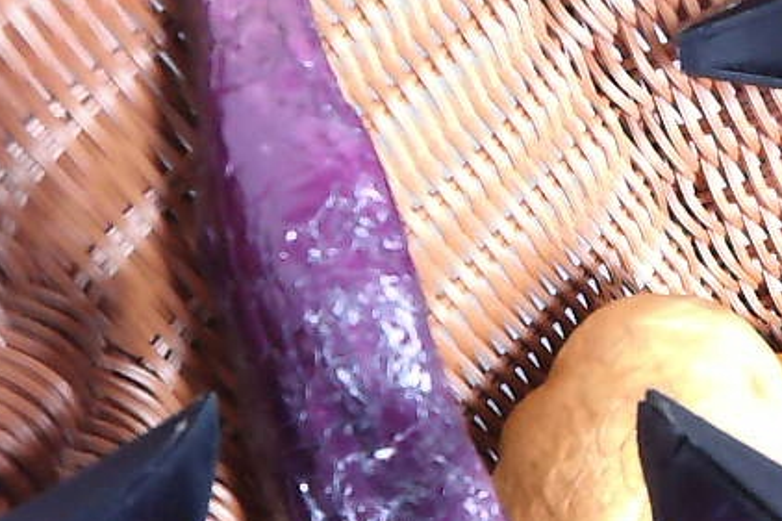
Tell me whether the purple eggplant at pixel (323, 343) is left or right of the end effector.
Confirmed: left.

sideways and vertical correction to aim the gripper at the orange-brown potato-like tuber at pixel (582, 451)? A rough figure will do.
Adjust 3 cm right and 1 cm down.

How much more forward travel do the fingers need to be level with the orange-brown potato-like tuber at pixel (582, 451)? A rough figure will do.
Roughly 1 cm.

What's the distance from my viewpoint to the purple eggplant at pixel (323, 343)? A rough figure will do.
The camera is 11 cm from the purple eggplant at pixel (323, 343).

